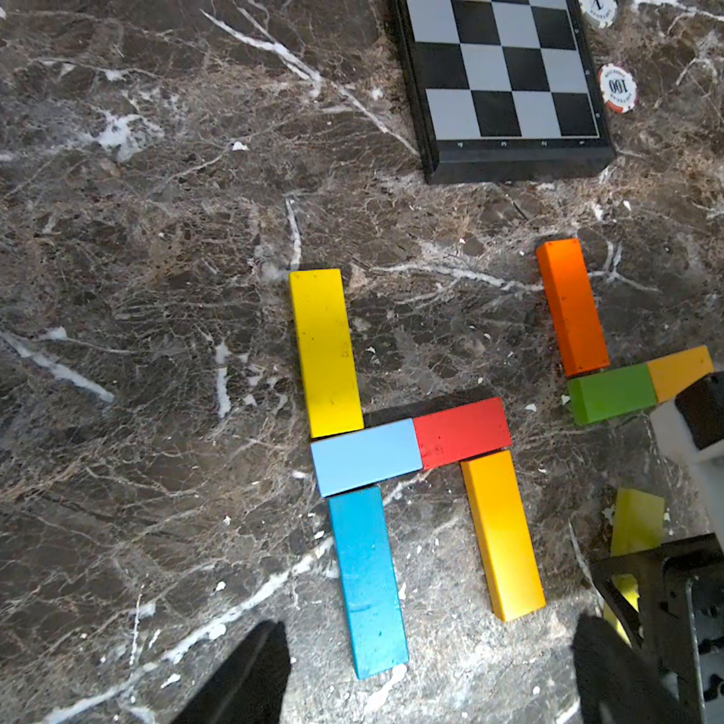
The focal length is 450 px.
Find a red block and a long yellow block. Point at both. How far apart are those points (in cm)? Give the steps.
Red block: pixel (459, 434), depth ≈ 27.0 cm
Long yellow block: pixel (508, 555), depth ≈ 26.8 cm
Gap across the image ≈ 7.4 cm
Depth gap = 27.0 - 26.8 = 0.2 cm
Total distance = sqrt(gap across the image^2 + depth gap^2) = sqrt(7.4^2 + 0.2^2) = 7.4 cm
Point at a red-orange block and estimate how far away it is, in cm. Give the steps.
Position in the image: (569, 293)
Edge pixels: (556, 240), (589, 372)
Span in pixels = sqrt((589 - 556)^2 + (372 - 240)^2) = 136 px
Real span ≈ 9.0 cm
Distance = focal length * real span / span in pixels = 450 * 9.0 / 136 = 29.8 cm
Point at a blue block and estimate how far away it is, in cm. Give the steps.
Position in the image: (366, 568)
Edge pixels: (342, 587), (395, 578)
Span in pixels = sqrt((395 - 342)^2 + (587 - 578)^2) = 54 px
Real span ≈ 2.9 cm
Distance = focal length * real span / span in pixels = 450 * 2.9 / 54 = 24.2 cm
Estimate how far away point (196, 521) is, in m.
0.236
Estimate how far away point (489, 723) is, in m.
0.264
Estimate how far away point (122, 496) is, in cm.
22.8
